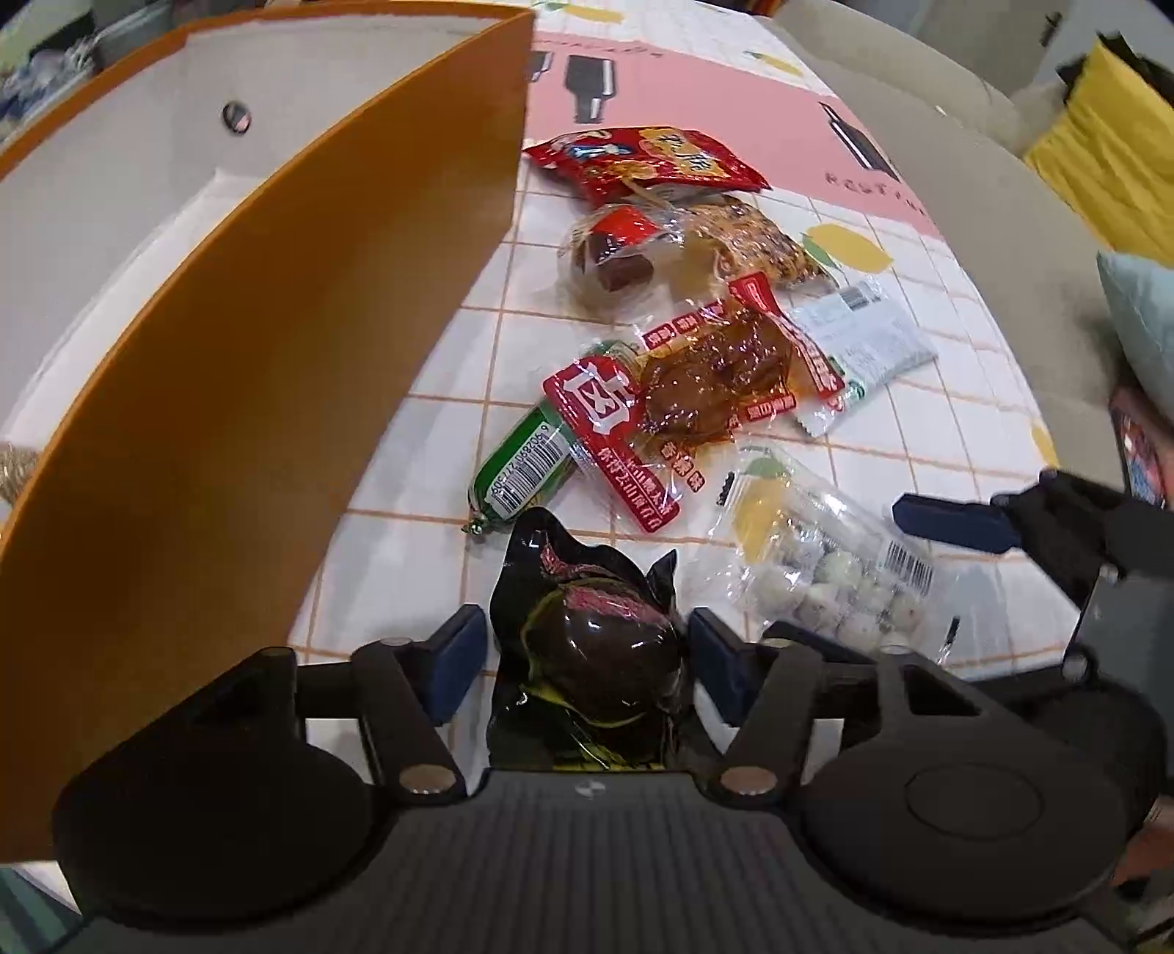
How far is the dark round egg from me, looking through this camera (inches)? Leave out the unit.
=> 5.1
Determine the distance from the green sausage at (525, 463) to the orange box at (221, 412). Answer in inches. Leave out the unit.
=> 3.8
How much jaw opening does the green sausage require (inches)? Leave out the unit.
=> 0.8
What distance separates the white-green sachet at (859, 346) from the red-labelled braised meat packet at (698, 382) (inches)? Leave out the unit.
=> 4.3
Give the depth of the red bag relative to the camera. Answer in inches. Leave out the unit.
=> 10.0
